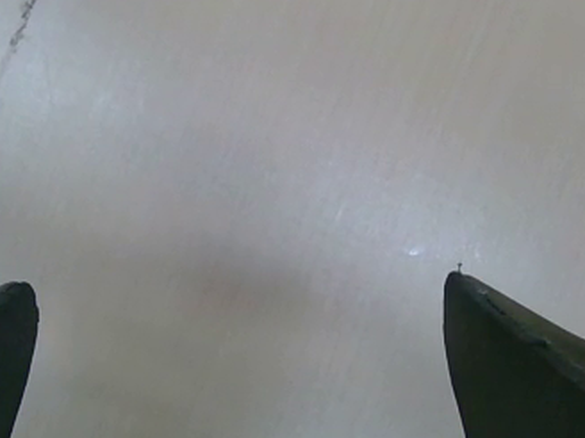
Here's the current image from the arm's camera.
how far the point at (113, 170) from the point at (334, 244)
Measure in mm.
75
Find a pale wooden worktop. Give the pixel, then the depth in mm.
(277, 6), 231 millimeters
